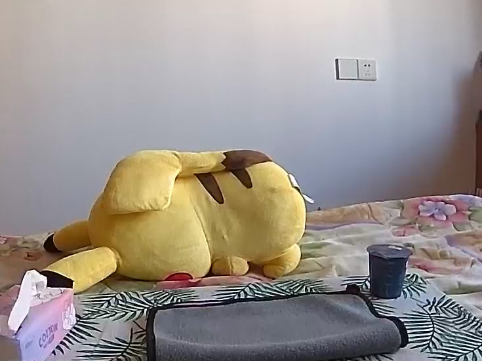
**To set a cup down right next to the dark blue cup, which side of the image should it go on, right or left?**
right

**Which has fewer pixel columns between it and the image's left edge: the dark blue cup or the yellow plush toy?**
the yellow plush toy

